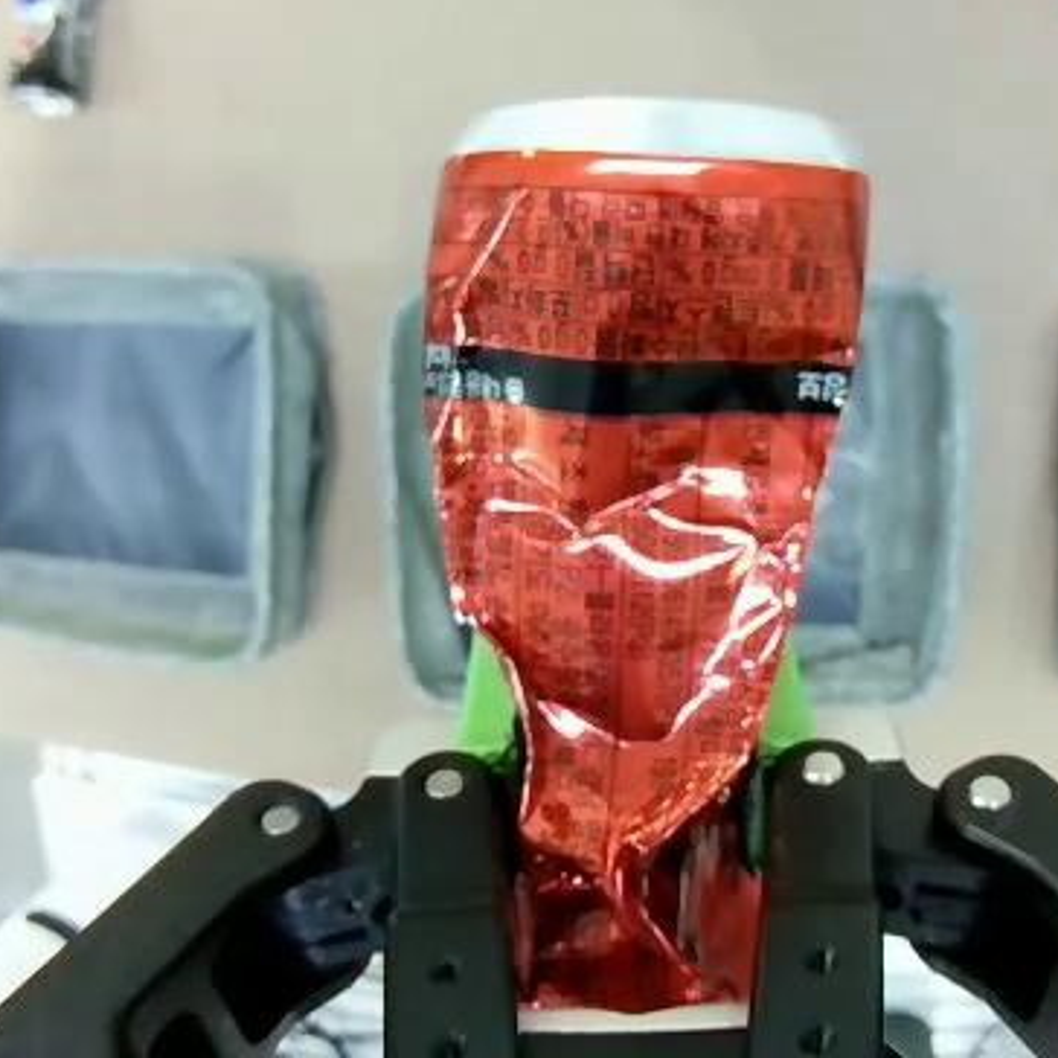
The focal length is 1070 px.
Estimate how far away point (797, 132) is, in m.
0.10
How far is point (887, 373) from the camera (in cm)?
56.1
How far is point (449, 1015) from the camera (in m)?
0.08
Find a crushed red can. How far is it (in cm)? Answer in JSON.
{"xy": [646, 260], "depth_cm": 9.7}
